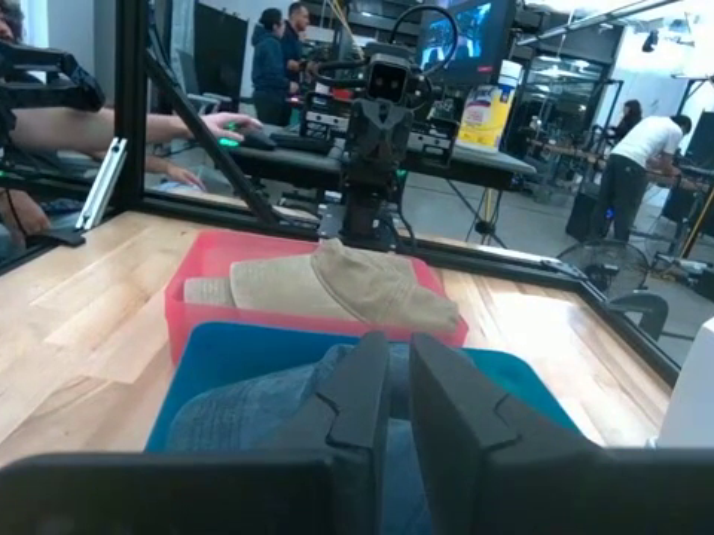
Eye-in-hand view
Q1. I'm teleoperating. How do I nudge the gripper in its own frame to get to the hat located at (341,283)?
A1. Left: 25mm / down: 102mm / forward: 293mm.

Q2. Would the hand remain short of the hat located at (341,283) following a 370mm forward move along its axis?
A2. No.

